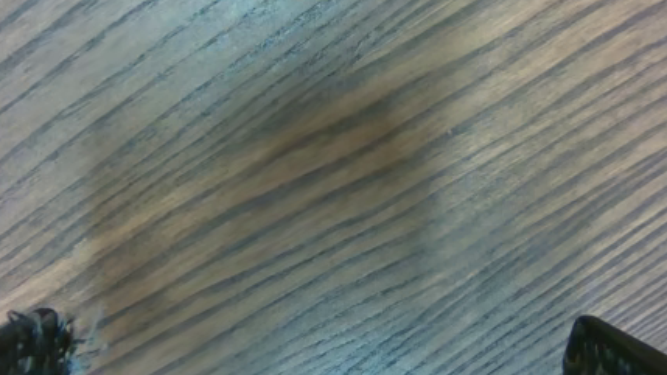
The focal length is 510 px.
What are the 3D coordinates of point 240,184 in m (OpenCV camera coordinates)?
(-0.027, -0.001, 0.145)

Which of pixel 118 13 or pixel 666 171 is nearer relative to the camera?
pixel 118 13

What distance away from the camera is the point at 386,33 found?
5.49 inches

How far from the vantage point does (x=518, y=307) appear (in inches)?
6.29

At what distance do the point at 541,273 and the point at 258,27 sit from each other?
112 millimetres

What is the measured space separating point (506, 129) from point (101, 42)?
0.117m

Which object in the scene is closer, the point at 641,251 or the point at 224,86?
the point at 224,86

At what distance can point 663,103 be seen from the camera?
0.494 ft

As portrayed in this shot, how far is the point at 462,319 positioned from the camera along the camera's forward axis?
15.9 centimetres

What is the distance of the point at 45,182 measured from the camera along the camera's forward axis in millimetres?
140

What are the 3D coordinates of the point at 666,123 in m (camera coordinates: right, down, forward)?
(0.100, -0.019, 0.152)

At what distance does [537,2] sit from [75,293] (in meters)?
0.158

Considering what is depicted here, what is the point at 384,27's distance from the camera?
139 mm

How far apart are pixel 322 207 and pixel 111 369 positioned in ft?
0.263

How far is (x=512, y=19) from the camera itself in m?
0.142

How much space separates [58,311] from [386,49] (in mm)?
122

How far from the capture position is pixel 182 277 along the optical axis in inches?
5.87

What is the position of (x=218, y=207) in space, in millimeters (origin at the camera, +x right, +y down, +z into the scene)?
(-33, 6, 146)

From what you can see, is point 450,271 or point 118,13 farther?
point 450,271

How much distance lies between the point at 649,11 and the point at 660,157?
44 mm

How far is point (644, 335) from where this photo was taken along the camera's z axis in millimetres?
165
